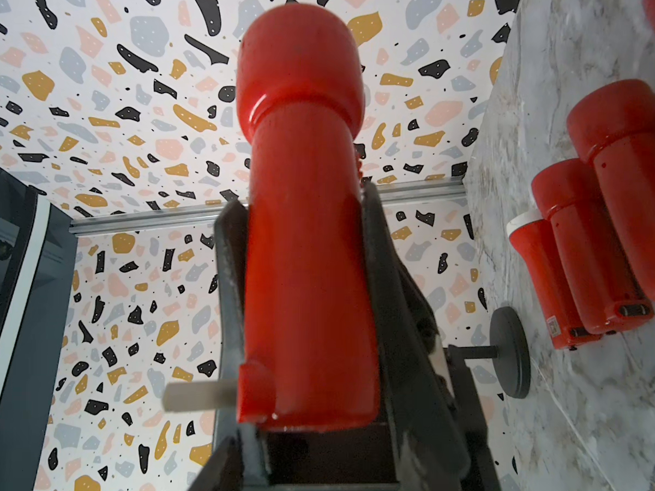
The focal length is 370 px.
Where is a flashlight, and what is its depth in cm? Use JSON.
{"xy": [301, 205], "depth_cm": 9.9}
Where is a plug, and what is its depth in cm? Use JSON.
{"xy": [257, 390], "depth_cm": 8.3}
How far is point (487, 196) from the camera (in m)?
0.587
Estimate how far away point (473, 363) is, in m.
0.674
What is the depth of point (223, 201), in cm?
85.5
